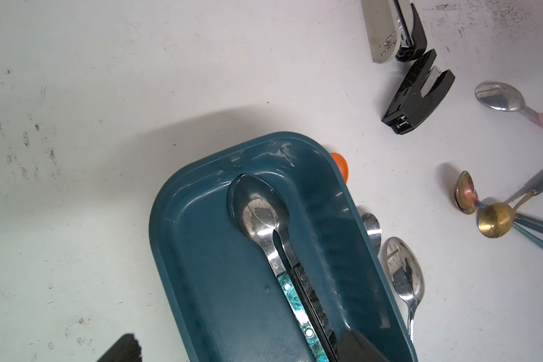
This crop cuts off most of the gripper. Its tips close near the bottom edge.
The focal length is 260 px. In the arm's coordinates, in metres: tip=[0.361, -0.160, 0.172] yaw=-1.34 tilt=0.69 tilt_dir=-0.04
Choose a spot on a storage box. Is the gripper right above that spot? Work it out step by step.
Storage box: pixel (216, 290)
Spot straight below the gripper: (206, 287)
Offset right in the picture ~ 0.010 m
Offset up in the picture ~ -0.003 m
Picture right, in the arm's axes = (cos(yaw), sin(yaw)) = (cos(-1.34), sin(-1.34)) = (0.229, -0.973)
Picture up, in the arm's axes = (-sin(yaw), cos(yaw)) = (0.973, 0.229)
Move = offset right * picture right + offset up * picture up = 0.010 * (0.229, -0.973) + (-0.003) * (0.973, 0.229) = (-0.001, -0.010) m
Goal = tip + move = (0.361, -0.160) + (-0.001, -0.010) = (0.360, -0.170) m
Length of the move = sqrt((-0.001)**2 + (-0.010)**2) = 0.010 m
Lined up (within 0.02 m)? 0.010 < 0.02, so yes
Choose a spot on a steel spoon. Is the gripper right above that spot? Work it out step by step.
Steel spoon: pixel (257, 212)
Spot straight below the gripper: (206, 287)
Offset right in the picture ~ 0.046 m
Offset up in the picture ~ 0.066 m
Picture right, in the arm's axes = (cos(yaw), sin(yaw)) = (cos(-1.34), sin(-1.34)) = (0.229, -0.973)
Picture up, in the arm's axes = (-sin(yaw), cos(yaw)) = (0.973, 0.229)
Move = offset right * picture right + offset up * picture up = 0.046 * (0.229, -0.973) + 0.066 * (0.973, 0.229) = (0.075, -0.030) m
Goal = tip + move = (0.361, -0.160) + (0.075, -0.030) = (0.436, -0.190) m
Length of the move = sqrt(0.075**2 + (-0.030)**2) = 0.081 m
Lined up (within 0.02 m)? 0.081 >= 0.02, so no
